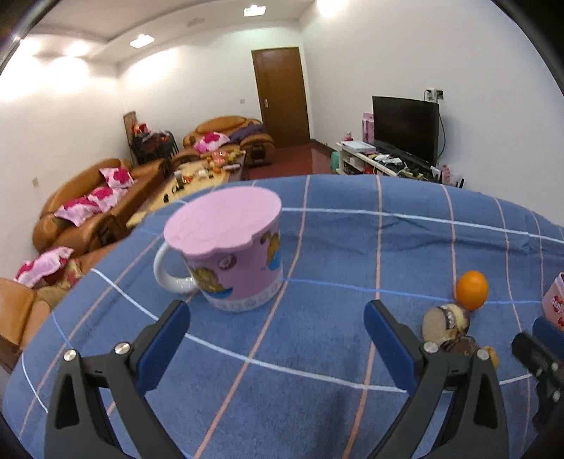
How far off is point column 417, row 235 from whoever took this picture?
The camera is 0.199 meters from point column 417, row 235.
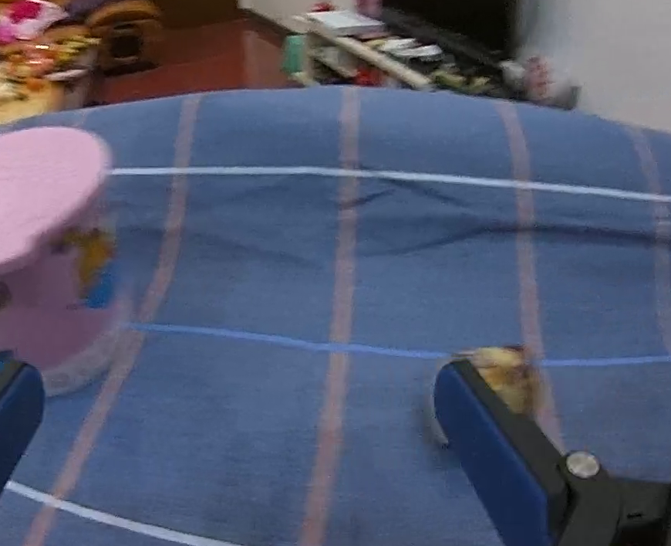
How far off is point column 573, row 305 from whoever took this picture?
The camera is 0.215 meters from point column 573, row 305.
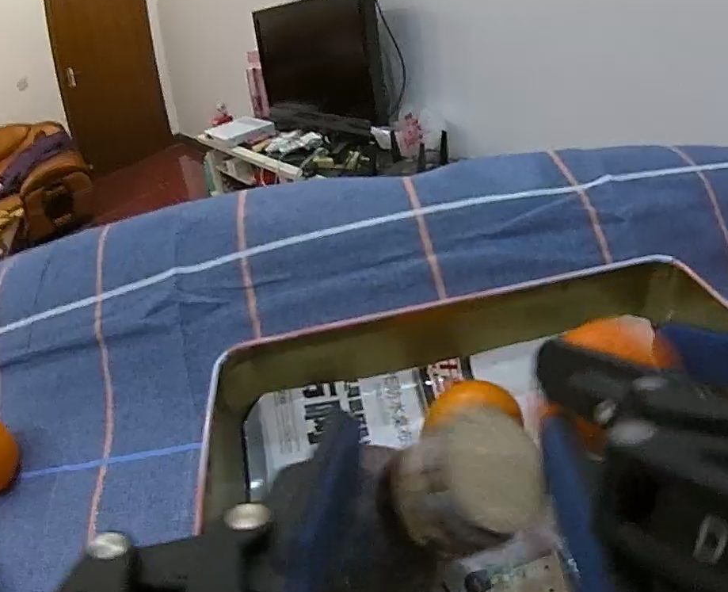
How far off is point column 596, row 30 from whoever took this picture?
The camera is 0.884 meters from point column 596, row 30.
